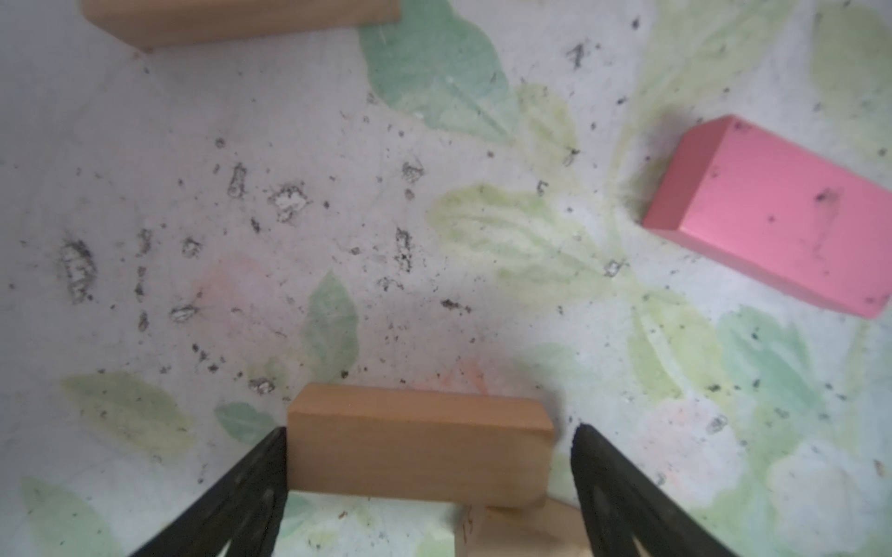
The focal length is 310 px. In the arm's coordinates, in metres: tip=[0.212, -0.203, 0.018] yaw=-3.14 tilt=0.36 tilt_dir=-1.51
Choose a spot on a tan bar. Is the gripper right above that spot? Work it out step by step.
Tan bar: pixel (419, 448)
Where the gripper would land: (432, 449)
Offset right in the picture ~ -0.003 m
Offset up in the picture ~ 0.003 m
Picture right, in the arm's axes = (cos(yaw), sin(yaw)) = (cos(-3.14), sin(-3.14)) = (-1.000, -0.002)
Picture up, in the arm's axes = (-sin(yaw), cos(yaw)) = (0.002, -1.000)
Move = offset right * picture right + offset up * picture up = -0.003 * (-1.000, -0.002) + 0.003 * (0.002, -1.000) = (0.003, -0.003) m
Goal = tip + move = (0.212, -0.203) + (0.003, -0.003) = (0.215, -0.206) m
Distance to move = sqrt(0.003**2 + (-0.003)**2) = 0.004 m
Lined up (within 0.02 m)? 0.004 < 0.02, so yes
